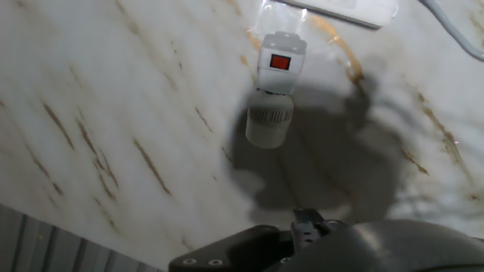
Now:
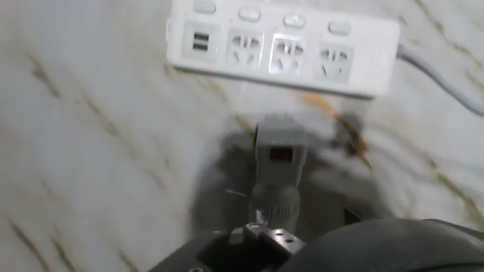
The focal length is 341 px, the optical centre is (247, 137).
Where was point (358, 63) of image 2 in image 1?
out of view
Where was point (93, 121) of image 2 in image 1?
[119, 17]
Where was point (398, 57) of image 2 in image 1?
out of view
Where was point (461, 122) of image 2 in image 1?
[456, 63]
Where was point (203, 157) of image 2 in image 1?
[213, 65]
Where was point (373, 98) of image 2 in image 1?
[377, 28]
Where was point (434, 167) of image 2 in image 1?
[422, 102]
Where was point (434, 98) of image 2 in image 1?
[435, 37]
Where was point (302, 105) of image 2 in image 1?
[310, 27]
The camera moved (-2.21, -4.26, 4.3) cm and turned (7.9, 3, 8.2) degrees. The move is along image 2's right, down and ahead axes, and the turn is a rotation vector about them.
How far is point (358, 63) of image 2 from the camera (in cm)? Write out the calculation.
In image 1: out of view, so can't triangulate
Depth by eye ≈ 32.0 cm
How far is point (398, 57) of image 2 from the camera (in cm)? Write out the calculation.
In image 1: out of view, so can't triangulate
Depth by eye ≈ 34.5 cm
